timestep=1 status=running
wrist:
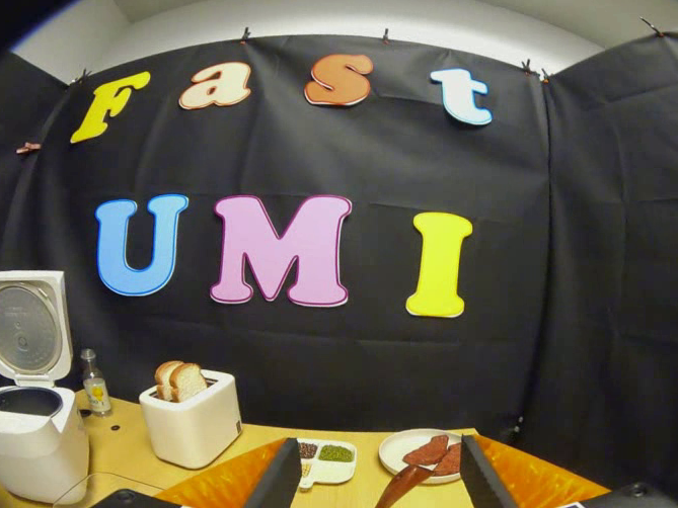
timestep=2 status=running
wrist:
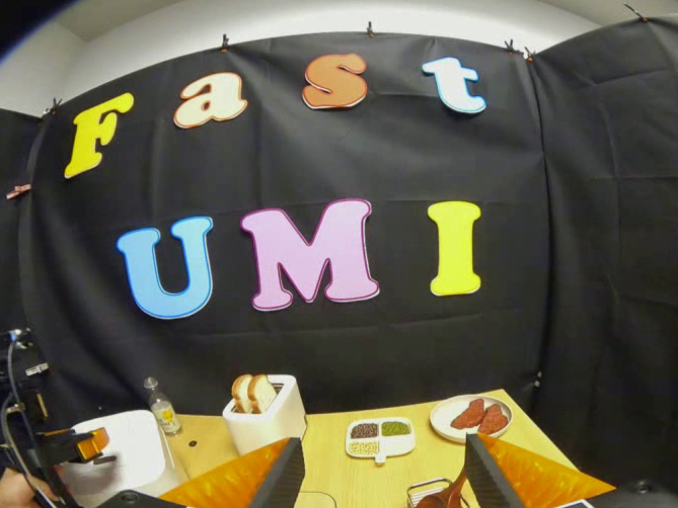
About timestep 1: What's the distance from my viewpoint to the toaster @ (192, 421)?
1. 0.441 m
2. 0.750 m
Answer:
1.
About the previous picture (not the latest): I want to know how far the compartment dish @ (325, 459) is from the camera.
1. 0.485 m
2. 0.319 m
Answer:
1.
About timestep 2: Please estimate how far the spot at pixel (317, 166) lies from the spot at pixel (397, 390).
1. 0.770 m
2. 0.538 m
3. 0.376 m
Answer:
1.
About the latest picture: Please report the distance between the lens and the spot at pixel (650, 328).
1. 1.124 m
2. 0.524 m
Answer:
2.
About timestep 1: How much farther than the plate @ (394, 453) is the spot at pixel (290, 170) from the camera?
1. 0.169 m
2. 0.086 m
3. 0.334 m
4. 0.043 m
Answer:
3.
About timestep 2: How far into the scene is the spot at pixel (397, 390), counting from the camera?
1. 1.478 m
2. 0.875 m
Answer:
2.
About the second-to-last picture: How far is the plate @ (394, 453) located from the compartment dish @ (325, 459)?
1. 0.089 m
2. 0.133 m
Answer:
2.
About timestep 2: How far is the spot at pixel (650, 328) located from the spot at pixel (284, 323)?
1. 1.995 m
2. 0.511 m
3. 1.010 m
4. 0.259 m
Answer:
3.
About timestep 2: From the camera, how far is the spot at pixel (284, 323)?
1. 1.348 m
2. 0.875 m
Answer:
2.
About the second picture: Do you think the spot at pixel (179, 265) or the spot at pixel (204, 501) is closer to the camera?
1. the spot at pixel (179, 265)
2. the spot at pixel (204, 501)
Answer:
2.
